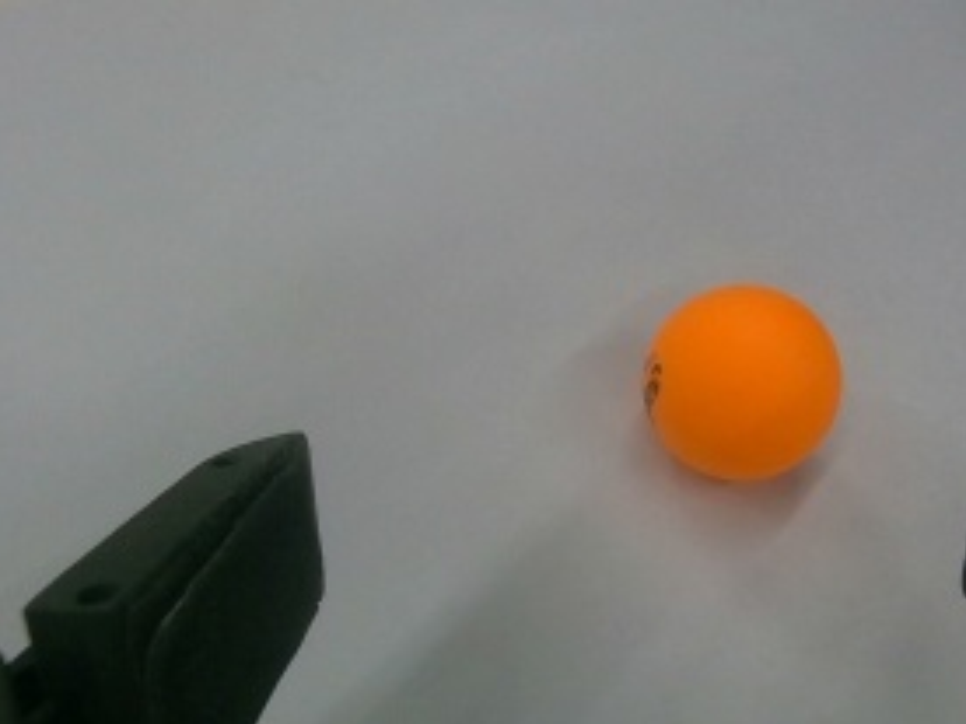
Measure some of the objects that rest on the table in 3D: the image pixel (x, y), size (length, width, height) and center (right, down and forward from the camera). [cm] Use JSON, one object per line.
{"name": "orange ball", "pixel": [743, 382], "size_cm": [3.6, 2.8, 3.9], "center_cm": [4.9, 0.9, 15.0]}

